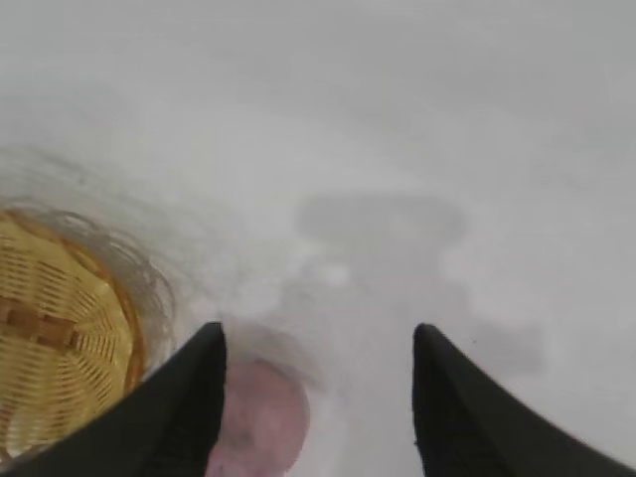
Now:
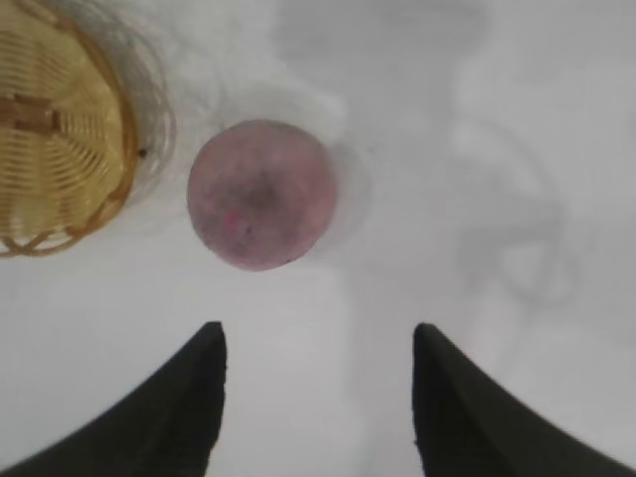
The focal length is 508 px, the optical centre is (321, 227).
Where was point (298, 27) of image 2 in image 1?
[291, 283]
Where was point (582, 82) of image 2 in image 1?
[520, 354]
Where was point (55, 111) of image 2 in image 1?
[75, 332]
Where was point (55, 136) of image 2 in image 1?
[69, 353]
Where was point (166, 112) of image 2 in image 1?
[169, 339]
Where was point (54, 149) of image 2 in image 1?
[64, 364]
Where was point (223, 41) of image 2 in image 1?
[229, 287]
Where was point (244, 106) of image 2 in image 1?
[238, 342]
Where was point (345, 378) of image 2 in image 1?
out of view
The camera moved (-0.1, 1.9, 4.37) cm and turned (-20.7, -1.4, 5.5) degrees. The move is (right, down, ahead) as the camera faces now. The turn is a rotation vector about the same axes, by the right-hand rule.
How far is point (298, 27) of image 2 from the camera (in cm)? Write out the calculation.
Same point in image 1: (291, 283)
Lens distortion: small
Corrected for the turn = (291, 283) rotated by (20.7, 1.4, -5.5) degrees = (300, 99)
Disparity in y = 99 - 27 = 72 px
Pixels from centre = 99 - 227 = -128 px
Depth = (focal length · move down - pixels from centre · move ahead) / disparity = (508 · 1.9 - (-128) · 4.37) / 72 = (965.2 - (-559.36)) / 72 = 1524.56 / 72 = 21.2 cm
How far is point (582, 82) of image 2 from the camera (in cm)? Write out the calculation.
Same point in image 1: (520, 354)
Lens distortion: small
Corrected for the turn = (520, 354) rotated by (20.7, 1.4, -5.5) degrees = (533, 148)
Disparity in y = 148 - 82 = 66 px
Pixels from centre = 148 - 227 = -79 px
Depth = (focal length · move down - pixels from centre · move ahead) / disparity = (508 · 1.9 - (-79) · 4.37) / 66 = (965.2 - (-345.23)) / 66 = 1310.43 / 66 = 19.9 cm
